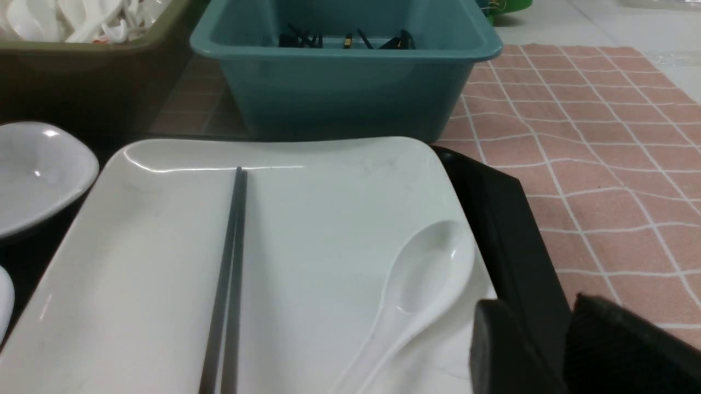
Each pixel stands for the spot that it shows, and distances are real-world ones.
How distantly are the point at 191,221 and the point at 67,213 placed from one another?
0.263 feet

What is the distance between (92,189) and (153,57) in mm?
111

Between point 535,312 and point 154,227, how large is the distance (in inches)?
9.49

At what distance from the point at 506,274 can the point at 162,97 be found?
33.6 centimetres

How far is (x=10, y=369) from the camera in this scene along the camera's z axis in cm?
22.8

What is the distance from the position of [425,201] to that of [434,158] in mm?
37

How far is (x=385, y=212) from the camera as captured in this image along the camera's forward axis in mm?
341

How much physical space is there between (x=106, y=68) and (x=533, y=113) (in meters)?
0.37

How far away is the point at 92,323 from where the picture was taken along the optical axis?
270 mm

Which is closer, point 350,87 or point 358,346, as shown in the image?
point 358,346

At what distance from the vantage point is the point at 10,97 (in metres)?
0.39

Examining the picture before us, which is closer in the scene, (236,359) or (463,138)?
(236,359)

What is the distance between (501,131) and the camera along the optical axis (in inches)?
17.77

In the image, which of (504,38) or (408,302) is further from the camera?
(504,38)

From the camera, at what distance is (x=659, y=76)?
55.3 centimetres

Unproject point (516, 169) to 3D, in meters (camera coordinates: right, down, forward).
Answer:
(0.127, -0.030, 0.406)

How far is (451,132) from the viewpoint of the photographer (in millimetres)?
449

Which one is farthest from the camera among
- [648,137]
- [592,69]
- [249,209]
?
[592,69]

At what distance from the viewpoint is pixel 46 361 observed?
0.24m

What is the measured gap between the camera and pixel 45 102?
0.39 m

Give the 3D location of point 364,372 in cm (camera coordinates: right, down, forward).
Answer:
(0.2, 8.3, 25.0)

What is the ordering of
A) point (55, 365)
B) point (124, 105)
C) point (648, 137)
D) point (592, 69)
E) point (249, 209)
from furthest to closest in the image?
1. point (592, 69)
2. point (648, 137)
3. point (124, 105)
4. point (249, 209)
5. point (55, 365)

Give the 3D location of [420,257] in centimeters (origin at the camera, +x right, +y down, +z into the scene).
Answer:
(3.7, 3.2, 30.6)
